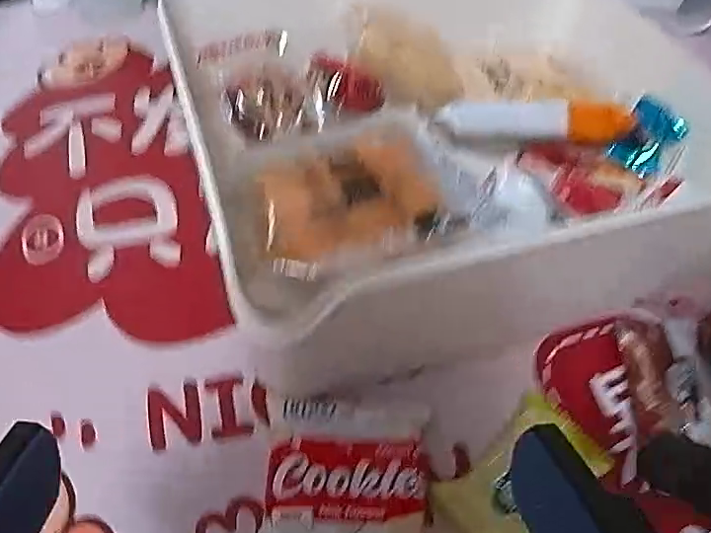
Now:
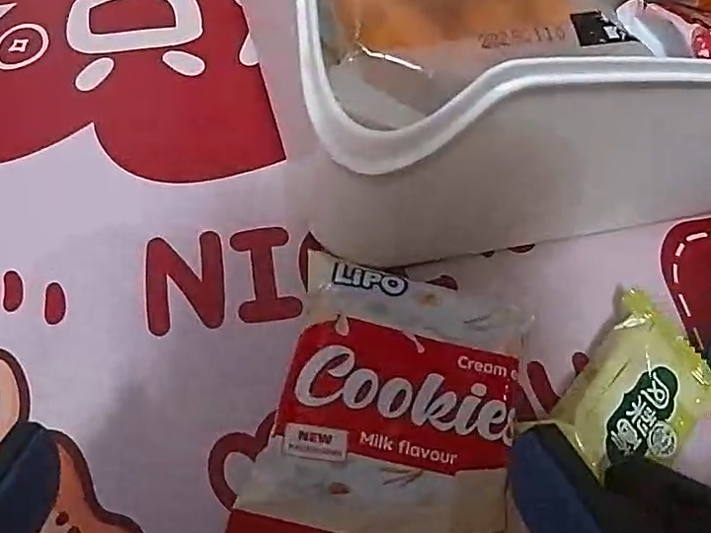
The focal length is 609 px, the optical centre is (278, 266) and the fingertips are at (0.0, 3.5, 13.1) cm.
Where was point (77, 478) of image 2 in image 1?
out of view
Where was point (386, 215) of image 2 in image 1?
[297, 367]
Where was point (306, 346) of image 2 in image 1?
[276, 458]
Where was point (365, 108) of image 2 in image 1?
[274, 301]
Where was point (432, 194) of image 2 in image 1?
[322, 356]
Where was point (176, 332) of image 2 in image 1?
[171, 448]
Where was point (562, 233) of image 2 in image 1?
[446, 356]
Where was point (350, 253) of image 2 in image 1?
[283, 391]
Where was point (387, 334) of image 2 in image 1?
[326, 441]
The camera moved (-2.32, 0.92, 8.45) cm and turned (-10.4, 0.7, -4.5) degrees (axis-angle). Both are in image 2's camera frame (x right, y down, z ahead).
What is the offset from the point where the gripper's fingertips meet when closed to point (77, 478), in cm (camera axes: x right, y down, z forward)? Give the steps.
Match in image 1: out of view, so can't triangulate
Estimated depth ≈ 14.4 cm
Right of the camera ≈ -5.2 cm
Down from the camera ≈ 5.5 cm
From the fingertips = (right, down, depth) − fingertips = (-5.2, 5.5, 14.4) − (0.0, 3.5, 13.1) = (-5.2, 2.0, 1.3) cm
Would the fingertips close on that exact spot? no
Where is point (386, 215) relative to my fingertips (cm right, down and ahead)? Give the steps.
Match in image 1: (297, 367)
Lens distortion: small
Without the rotation = (297, 367) rotated by (10.4, -0.7, 4.5) degrees = (286, 257)
Shift in x = 286 − 386 = -100 px
Pixels from centre = 286 − 278 = 8 px
Depth = (focal length × move right − pixels from centre × move ahead) / shift = (609 × (-2.32) − 8 × 8.45) / (-100) = (-1412.88 − 67.6) / (-100) = -1480.48 / (-100) = 14.8 cm
Right of the camera = (x − centre x) × depth / focal length = (386 − 278) × 14.8 / 609 = 2.6 cm
Down from the camera = (y − centre y) × depth / focal length = (215 − 266) × 14.8 / 609 = -1.2 cm
From the fingertips = (right, down, depth) − fingertips = (2.6, -1.2, 14.8) − (0.0, 3.5, 13.1) = (2.6, -4.7, 1.7) cm
Would the fingertips close on that exact spot? no
